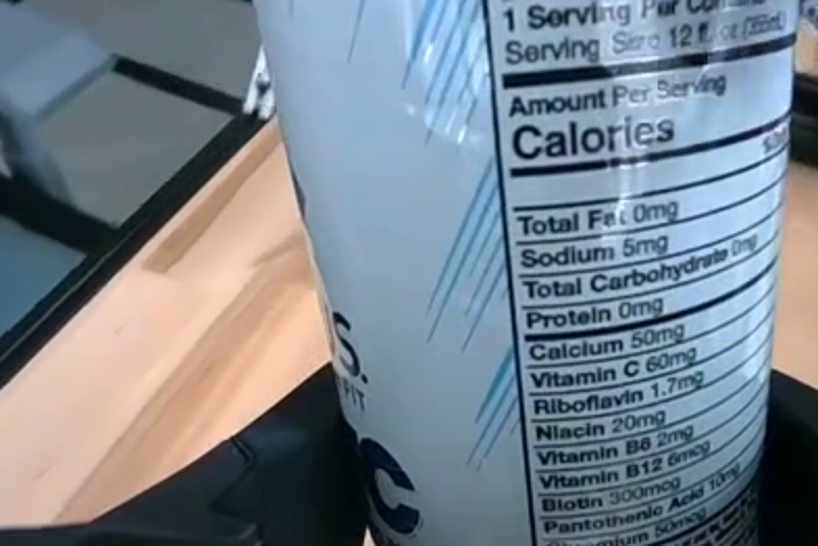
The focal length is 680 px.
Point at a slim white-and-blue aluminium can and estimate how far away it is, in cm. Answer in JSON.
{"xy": [529, 263], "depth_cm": 6.0}
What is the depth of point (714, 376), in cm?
6.9
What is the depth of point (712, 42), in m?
0.06
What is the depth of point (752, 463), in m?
0.08
